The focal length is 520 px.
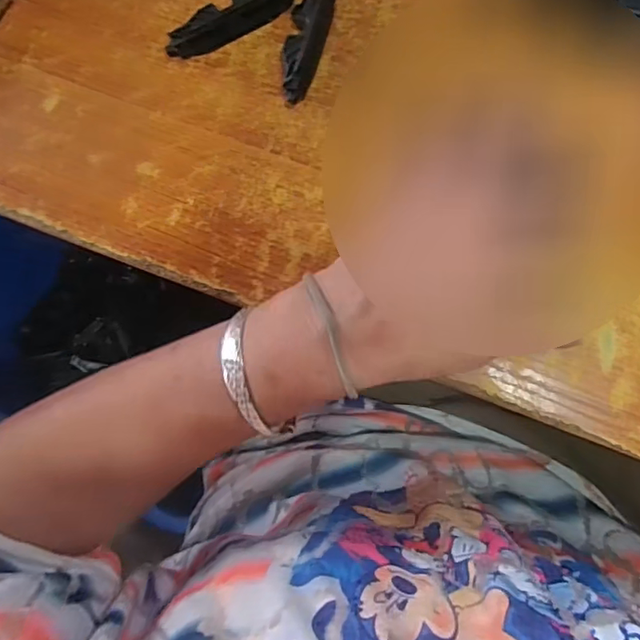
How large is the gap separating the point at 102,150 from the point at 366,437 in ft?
0.892

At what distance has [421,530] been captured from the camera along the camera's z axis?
289mm

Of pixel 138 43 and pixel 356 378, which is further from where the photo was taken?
pixel 138 43

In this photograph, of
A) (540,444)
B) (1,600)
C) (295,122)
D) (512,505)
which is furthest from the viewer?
(540,444)

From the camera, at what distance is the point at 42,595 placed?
0.240 metres

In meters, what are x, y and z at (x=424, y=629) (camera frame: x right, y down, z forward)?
(0.043, 0.122, 0.218)

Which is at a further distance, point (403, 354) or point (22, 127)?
point (22, 127)

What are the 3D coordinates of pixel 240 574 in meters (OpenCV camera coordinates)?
(-0.034, 0.112, 0.250)

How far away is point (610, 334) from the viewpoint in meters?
0.272

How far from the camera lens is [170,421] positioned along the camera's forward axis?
244 millimetres

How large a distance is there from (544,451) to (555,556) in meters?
0.151

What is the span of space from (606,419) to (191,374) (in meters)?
0.216

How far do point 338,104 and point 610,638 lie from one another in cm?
29.2

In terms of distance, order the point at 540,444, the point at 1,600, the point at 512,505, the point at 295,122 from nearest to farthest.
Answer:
1. the point at 1,600
2. the point at 295,122
3. the point at 512,505
4. the point at 540,444

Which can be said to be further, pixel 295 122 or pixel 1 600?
pixel 295 122

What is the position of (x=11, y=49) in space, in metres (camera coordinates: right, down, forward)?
(-0.188, -0.168, 0.325)

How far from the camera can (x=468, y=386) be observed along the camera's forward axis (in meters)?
0.280

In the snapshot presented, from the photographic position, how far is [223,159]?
30.6 cm

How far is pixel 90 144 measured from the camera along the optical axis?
12.51 inches

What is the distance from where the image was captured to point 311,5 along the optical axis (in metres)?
0.287

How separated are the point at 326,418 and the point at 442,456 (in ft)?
0.304

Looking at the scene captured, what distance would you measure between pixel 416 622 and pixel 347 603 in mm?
29

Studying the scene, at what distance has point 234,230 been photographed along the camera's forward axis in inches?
11.89
